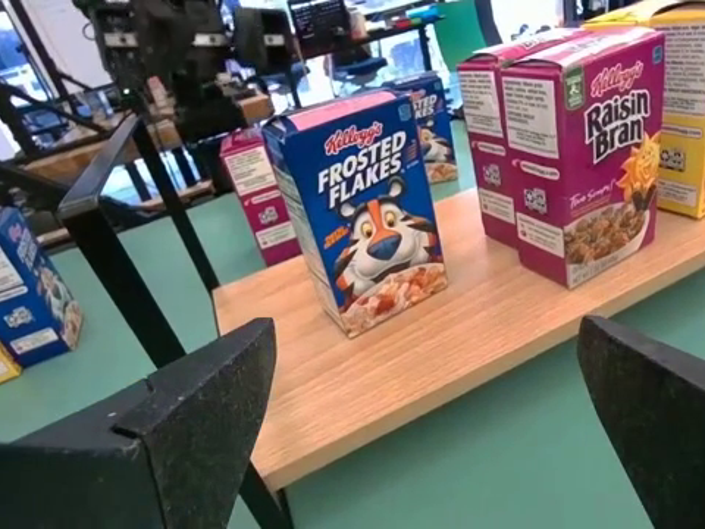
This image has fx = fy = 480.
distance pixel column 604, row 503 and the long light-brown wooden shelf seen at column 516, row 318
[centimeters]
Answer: 9.5 centimeters
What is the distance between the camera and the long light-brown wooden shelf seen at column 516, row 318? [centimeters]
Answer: 25.1 centimeters
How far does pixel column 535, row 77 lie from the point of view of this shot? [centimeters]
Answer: 21.4 centimeters
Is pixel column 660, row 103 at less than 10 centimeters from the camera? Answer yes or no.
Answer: no
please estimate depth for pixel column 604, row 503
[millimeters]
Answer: 196 millimeters
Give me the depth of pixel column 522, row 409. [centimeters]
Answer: 25.2 centimeters
